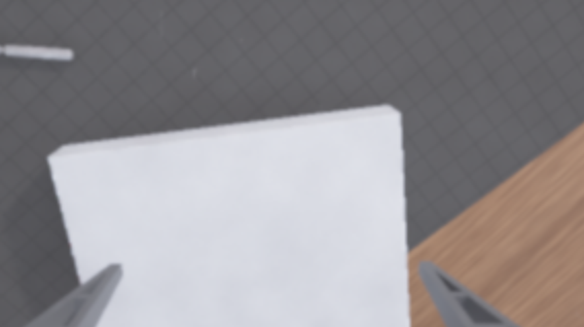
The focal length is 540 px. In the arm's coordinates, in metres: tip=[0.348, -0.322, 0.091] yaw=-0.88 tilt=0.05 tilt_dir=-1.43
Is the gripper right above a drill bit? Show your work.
Drill bit: at (3, 50)
Where the gripper would land: (264, 195)
Offset right in the image ≈ -0.110 m
Offset up in the image ≈ 0.061 m
Image right, in the arm's axes = (cos(yaw), sin(yaw)) = (cos(-0.88), sin(-0.88)) = (0.637, -0.771)
Image up, in the arm's axes = (-sin(yaw), cos(yaw)) = (0.771, 0.637)
Move = offset right * image right + offset up * image up = -0.110 * (0.637, -0.771) + 0.061 * (0.771, 0.637) = (-0.023, 0.124) m
New position = tip + move = (0.348, -0.322) + (-0.023, 0.124) = (0.325, -0.198) m
Length of the move = sqrt((-0.023)^2 + 0.124^2) = 0.126 m
Lined up (within 0.02 m)? 0.126 >= 0.02, so no
